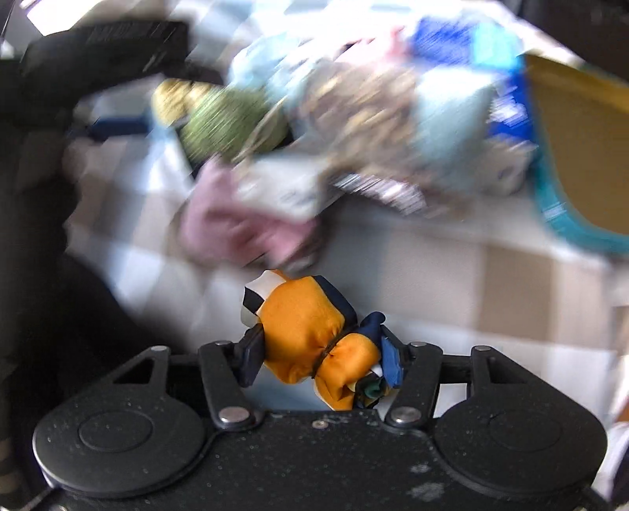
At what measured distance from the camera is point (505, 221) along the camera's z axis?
6.32 inches

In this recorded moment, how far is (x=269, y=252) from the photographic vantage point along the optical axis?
0.161m

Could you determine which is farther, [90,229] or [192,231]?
[90,229]

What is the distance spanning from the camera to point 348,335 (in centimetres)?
11.7

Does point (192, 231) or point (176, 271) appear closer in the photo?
point (192, 231)

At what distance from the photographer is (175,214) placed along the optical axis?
0.216m

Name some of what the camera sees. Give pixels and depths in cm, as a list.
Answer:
- green knitted ball [220, 122]: 14.5 cm
- pink cloth [236, 224]: 15.4 cm

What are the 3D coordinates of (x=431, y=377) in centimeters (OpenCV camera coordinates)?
(2.9, 3.2, 7.0)

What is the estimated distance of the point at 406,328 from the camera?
0.155m

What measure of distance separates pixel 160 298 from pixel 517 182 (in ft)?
0.866

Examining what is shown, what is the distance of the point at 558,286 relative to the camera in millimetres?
140

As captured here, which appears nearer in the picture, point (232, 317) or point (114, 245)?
point (232, 317)

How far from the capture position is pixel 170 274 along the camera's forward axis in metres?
0.199

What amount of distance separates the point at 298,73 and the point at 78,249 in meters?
0.288

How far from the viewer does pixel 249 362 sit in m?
0.096

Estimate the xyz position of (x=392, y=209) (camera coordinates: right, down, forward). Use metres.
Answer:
(0.045, -0.032, 0.180)

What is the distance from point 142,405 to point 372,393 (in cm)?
8.6

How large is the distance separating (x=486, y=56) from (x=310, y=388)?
0.238 meters
